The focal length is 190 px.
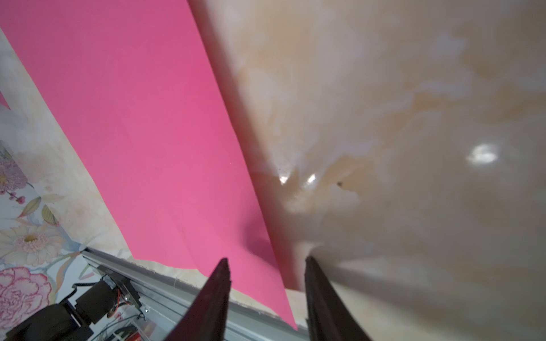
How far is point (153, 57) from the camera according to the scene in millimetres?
84

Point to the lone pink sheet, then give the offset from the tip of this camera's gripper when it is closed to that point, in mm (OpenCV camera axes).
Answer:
(141,123), offset (-74, -73, 17)

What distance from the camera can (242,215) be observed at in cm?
10.5

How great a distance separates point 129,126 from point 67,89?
81 mm

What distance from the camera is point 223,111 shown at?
0.264 ft

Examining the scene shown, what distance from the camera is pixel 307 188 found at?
82 millimetres

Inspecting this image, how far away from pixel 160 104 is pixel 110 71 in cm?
4.1

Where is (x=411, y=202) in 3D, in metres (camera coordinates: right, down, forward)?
(0.048, 0.012, 0.063)

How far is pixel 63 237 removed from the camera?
0.60 metres

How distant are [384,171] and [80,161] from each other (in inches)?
11.41

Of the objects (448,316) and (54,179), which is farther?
(54,179)

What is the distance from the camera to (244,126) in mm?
83

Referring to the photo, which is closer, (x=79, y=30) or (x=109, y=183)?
(x=79, y=30)

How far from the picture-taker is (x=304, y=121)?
0.07 m

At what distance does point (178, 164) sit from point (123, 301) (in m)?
0.52

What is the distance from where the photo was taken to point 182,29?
0.07 m

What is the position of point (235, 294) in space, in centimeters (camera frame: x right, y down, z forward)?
(-2.7, 10.3, 16.0)

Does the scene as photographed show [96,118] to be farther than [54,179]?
No
